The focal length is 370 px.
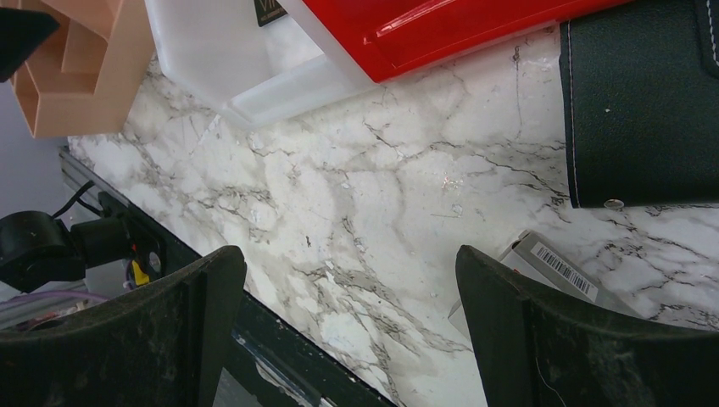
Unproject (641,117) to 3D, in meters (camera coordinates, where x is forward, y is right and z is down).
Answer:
(0.133, 0.103, -0.032)

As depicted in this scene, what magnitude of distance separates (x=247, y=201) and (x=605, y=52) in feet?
0.93

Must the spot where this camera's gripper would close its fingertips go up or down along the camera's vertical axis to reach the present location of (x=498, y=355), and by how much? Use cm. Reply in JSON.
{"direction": "down", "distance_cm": 2.3}

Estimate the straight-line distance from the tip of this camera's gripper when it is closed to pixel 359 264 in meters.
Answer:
0.12

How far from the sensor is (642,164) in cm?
13.7

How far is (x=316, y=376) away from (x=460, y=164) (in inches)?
9.40

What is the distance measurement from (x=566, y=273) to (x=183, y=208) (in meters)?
0.39

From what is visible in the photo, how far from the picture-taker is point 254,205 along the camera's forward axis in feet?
1.08

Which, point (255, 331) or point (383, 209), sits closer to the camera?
point (383, 209)

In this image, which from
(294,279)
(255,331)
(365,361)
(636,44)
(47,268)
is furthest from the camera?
(47,268)

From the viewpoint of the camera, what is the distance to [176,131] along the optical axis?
0.39 meters

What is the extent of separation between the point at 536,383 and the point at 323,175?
8.19 inches

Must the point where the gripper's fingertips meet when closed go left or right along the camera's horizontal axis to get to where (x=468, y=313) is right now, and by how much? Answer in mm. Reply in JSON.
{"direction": "right", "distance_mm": 44}

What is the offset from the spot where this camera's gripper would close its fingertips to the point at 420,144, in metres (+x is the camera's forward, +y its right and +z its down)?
(0.065, 0.039, -0.054)

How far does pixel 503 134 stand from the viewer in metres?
0.18

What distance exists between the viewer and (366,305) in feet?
0.89

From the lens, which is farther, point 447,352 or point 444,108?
point 447,352

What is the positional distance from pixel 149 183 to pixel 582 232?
1.543ft

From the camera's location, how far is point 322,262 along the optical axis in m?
0.29

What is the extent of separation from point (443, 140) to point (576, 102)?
72 mm

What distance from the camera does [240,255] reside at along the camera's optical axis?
14.6 centimetres

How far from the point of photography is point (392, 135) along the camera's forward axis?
224mm

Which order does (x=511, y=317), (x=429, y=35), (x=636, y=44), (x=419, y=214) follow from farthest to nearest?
(x=419, y=214), (x=429, y=35), (x=636, y=44), (x=511, y=317)

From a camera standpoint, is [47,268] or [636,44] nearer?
[636,44]

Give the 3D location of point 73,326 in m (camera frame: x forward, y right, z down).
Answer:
(0.069, -0.055, 0.023)

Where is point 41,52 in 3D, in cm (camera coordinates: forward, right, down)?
(37.8, -33.3, -15.9)

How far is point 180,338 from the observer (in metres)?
0.10
